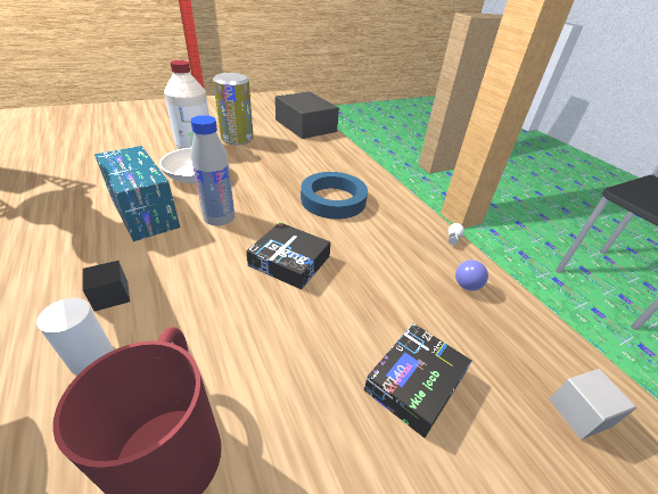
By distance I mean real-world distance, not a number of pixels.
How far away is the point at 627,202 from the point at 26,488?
6.045 ft

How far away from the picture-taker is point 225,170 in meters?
0.493

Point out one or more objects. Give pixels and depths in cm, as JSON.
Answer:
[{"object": "cylinder", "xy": [74, 332], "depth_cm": 31.2}, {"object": "box", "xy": [306, 114], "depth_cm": 76.1}, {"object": "block", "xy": [591, 403], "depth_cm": 30.4}, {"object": "can", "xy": [233, 107], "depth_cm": 69.4}]

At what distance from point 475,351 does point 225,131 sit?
0.606m

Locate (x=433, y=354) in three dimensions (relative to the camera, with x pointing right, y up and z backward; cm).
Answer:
(10.4, -10.6, -35.0)

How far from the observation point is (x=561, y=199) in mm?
2299

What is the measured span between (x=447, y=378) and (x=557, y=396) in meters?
0.112

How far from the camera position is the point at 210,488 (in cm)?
27.9

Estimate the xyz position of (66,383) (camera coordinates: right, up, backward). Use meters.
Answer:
(-0.241, -0.125, -0.339)

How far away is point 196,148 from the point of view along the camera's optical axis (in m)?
0.465

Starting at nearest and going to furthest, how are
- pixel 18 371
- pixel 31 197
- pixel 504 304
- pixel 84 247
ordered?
pixel 18 371 → pixel 504 304 → pixel 84 247 → pixel 31 197

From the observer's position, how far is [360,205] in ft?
1.873

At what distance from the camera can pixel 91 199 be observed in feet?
1.855

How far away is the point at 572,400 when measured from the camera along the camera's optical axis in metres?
0.322

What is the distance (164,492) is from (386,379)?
0.188 meters

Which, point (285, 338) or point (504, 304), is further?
point (504, 304)

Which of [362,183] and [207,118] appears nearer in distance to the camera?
[207,118]

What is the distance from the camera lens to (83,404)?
0.242 meters
